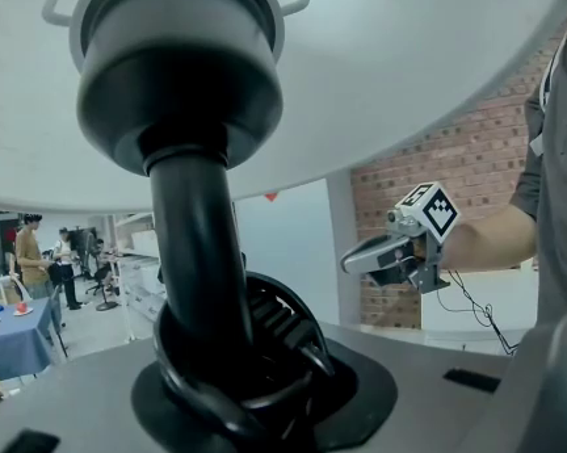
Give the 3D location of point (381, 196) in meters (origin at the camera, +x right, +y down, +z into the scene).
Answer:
(0.630, -0.188, 1.232)

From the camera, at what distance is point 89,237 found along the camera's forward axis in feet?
7.690

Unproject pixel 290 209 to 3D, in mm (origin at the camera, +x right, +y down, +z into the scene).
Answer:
(33, -76, 883)

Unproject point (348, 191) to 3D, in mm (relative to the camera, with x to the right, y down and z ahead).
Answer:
(383, -205, 1149)

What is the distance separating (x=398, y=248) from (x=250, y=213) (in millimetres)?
803

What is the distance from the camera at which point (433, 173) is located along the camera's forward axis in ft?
3.435

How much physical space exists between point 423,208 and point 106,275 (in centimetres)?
475.8

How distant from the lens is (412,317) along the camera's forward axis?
1195mm

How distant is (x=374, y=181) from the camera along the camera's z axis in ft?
4.065

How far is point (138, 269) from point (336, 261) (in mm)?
2021

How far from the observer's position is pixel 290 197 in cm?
87.5

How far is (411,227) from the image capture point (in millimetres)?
288

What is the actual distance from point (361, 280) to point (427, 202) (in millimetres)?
1215

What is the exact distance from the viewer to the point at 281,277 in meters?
0.959

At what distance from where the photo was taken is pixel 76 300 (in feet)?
8.296

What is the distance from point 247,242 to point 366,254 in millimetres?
809

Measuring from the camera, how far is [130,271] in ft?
6.335
